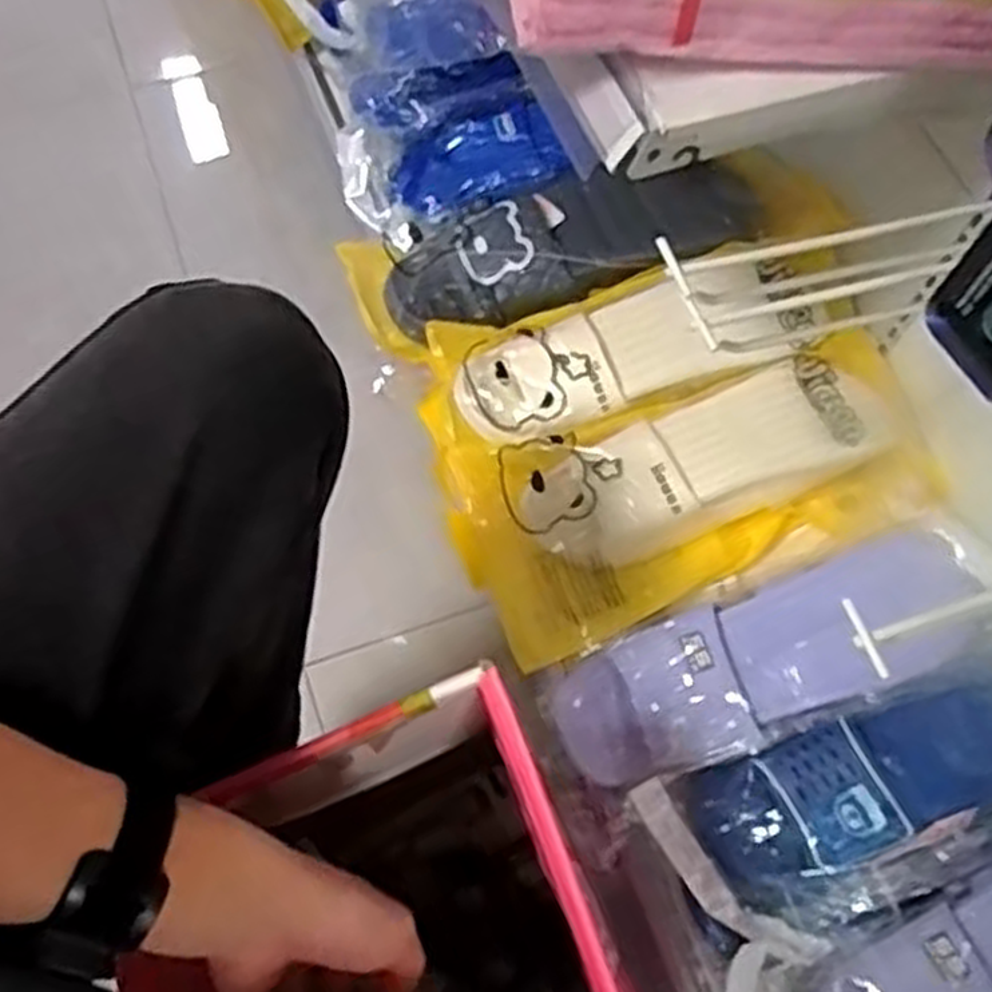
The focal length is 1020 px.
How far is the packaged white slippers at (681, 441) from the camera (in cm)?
87.0
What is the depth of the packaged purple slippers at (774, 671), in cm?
78.7
